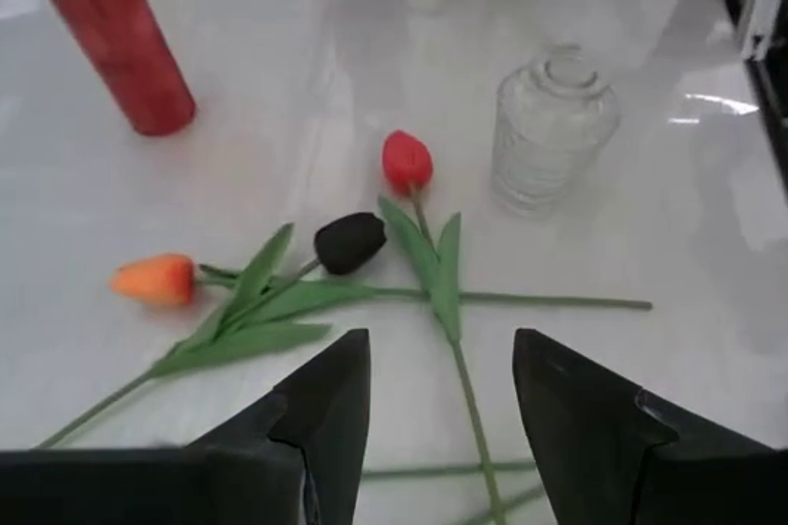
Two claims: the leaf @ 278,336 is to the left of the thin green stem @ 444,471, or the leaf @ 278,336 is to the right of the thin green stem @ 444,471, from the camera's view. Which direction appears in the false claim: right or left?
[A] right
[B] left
[A] right
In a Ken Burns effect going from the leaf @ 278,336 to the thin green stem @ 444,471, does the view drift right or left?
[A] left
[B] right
[B] right
